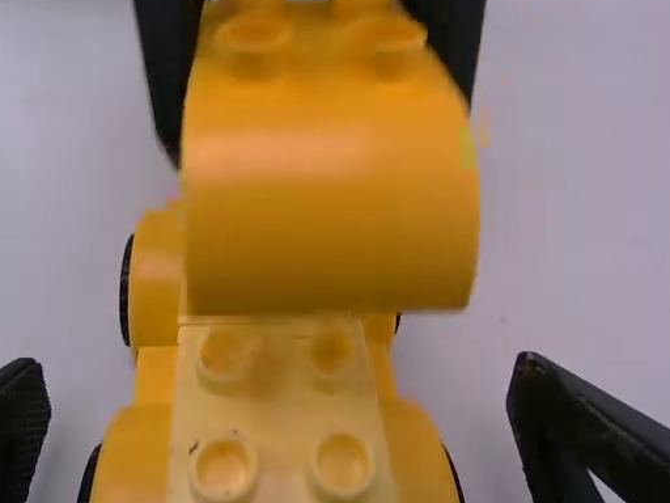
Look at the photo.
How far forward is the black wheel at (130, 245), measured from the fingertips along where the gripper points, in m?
0.026 m
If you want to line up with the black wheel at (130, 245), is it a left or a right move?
Left
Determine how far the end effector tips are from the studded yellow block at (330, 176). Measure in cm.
5.6 cm
